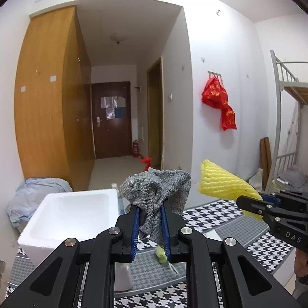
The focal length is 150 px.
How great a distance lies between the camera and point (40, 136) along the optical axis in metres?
1.092

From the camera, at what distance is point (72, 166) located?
4.693ft

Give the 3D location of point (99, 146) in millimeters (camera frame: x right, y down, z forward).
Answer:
(-1442, -220, 3714)

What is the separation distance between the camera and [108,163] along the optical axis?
337.0 centimetres

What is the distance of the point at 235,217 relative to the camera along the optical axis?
415 millimetres

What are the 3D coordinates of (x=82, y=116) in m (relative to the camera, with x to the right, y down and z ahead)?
(-1.222, -0.678, 2.258)

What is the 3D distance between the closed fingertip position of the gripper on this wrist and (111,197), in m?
0.182

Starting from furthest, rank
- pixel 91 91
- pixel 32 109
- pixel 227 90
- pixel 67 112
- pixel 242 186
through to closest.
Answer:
pixel 91 91, pixel 227 90, pixel 67 112, pixel 32 109, pixel 242 186

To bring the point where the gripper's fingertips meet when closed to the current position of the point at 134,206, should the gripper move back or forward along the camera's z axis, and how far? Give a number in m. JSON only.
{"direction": "back", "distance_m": 0.026}

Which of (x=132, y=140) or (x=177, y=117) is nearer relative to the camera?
(x=177, y=117)

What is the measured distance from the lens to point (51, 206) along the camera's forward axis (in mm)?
256

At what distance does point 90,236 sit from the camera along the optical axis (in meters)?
0.314

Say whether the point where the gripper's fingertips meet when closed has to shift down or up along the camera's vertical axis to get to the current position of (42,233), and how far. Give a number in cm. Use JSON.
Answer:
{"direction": "down", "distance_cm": 10.3}

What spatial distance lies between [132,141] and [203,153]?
2.685 m

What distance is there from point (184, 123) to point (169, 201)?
158.7cm

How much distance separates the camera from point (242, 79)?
1.521m

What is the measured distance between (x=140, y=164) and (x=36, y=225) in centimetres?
312.1

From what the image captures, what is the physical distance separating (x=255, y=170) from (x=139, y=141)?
9.356ft

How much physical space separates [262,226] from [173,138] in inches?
65.33

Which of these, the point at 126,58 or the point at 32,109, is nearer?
the point at 32,109

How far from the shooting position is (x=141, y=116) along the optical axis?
10.926ft

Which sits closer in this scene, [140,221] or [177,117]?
[140,221]

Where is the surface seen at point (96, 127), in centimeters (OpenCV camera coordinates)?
(-149.7, -71.1, 358.3)

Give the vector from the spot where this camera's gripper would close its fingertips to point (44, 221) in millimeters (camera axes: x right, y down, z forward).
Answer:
(-216, 88, 80)

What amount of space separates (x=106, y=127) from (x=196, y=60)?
294.2cm

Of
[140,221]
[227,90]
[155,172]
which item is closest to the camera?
[140,221]

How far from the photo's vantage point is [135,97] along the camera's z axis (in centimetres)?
371.5
